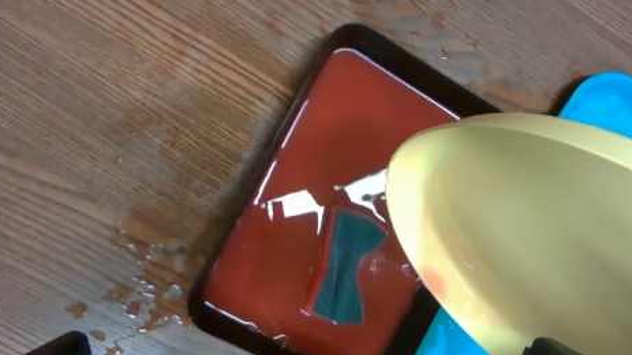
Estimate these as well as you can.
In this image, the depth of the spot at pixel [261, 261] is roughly 0.377 m.
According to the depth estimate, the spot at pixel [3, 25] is 0.352 m from the camera.
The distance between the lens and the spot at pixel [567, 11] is 0.425 m.
